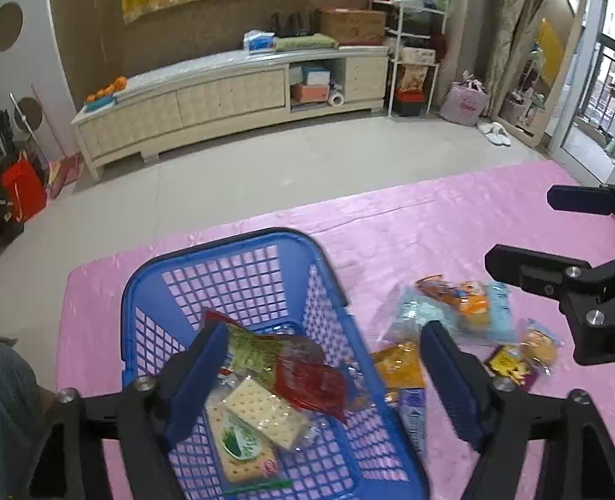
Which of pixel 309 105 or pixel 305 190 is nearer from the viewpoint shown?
pixel 305 190

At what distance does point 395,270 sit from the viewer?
39.0cm

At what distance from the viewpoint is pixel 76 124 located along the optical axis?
107.6 centimetres

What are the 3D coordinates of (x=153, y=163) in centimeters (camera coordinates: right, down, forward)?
(-81.4, -44.9, 138.1)

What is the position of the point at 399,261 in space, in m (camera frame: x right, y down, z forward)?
(0.126, 0.016, 0.400)

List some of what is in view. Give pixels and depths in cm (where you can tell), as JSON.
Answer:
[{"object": "cracker pack", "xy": [264, 417], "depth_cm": 24.7}, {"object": "red packet", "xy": [312, 383]}, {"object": "blue mesh basket", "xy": [239, 251]}, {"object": "long low cabinet", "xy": [229, 102], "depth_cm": 134.4}, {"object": "green snack pack", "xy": [254, 346], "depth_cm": 28.6}]

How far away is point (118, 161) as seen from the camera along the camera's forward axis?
56.40 inches

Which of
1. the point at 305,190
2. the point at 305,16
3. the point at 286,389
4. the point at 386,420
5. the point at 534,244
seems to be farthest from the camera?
the point at 305,16

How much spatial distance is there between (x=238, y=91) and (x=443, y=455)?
1549mm

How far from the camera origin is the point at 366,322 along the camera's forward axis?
34.4 centimetres

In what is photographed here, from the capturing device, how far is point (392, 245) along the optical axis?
0.420 meters

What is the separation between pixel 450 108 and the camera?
1.560 meters

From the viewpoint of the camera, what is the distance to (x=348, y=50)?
4.279 feet

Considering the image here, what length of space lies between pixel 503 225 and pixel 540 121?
1.682 meters

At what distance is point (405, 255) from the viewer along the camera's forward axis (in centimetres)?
40.7

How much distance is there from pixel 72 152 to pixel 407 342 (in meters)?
2.119

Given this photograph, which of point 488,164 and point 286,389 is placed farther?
point 488,164

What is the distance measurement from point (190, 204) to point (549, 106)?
83.04 inches
